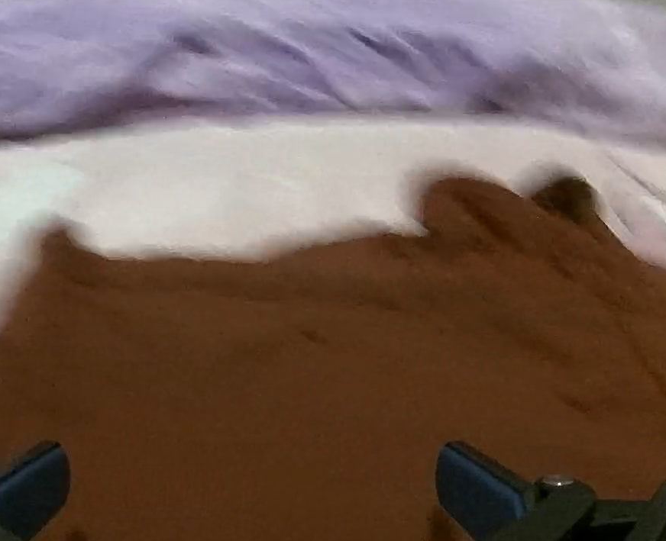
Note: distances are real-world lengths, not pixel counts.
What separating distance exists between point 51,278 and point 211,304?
0.286ft

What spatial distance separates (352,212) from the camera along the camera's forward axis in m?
0.413

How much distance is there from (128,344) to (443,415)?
0.468 feet

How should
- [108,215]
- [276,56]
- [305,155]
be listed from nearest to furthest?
[108,215] → [305,155] → [276,56]

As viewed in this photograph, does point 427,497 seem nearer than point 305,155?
Yes

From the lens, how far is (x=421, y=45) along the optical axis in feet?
1.936

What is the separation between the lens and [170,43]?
535mm

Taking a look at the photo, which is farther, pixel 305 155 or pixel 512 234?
pixel 305 155

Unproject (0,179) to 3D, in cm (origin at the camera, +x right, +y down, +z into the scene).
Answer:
(-27.2, -8.0, 41.3)

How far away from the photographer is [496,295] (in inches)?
10.92

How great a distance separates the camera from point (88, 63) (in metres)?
0.507

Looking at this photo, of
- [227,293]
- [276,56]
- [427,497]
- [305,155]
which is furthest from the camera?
[276,56]

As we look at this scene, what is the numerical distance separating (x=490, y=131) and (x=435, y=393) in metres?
0.394

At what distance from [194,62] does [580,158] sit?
39.9 centimetres

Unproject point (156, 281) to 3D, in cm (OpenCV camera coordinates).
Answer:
(-8.8, 0.5, 27.6)

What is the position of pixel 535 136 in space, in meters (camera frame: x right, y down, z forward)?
(0.215, -0.141, 0.566)

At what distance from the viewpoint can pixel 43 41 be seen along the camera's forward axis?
546 millimetres

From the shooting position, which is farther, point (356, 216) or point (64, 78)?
point (64, 78)

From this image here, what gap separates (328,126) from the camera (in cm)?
52.9

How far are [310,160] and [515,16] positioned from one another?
1.546ft

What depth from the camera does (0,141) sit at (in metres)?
0.473

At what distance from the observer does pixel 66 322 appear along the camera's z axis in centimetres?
25.1

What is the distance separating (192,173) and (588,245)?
0.294 m
